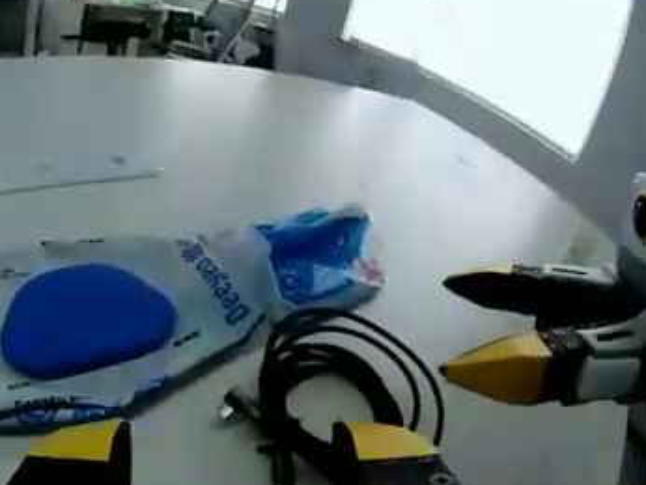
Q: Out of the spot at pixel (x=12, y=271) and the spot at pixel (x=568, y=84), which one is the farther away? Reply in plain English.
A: The spot at pixel (x=568, y=84), I'd say.
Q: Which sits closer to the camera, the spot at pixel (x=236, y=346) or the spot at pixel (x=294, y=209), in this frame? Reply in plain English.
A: The nearer one is the spot at pixel (x=236, y=346).
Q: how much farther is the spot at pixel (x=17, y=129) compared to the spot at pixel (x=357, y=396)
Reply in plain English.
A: The spot at pixel (x=17, y=129) is farther by 10.7 cm.
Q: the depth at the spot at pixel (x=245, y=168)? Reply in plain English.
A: Estimated at 42.0 cm.
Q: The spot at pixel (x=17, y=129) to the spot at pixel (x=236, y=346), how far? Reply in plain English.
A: About 37.0 cm, straight-line.
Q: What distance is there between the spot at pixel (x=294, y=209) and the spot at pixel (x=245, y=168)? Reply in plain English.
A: It's about 8.3 cm.
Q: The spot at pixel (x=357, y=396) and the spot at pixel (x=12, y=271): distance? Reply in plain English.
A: The distance is about 23.0 cm.
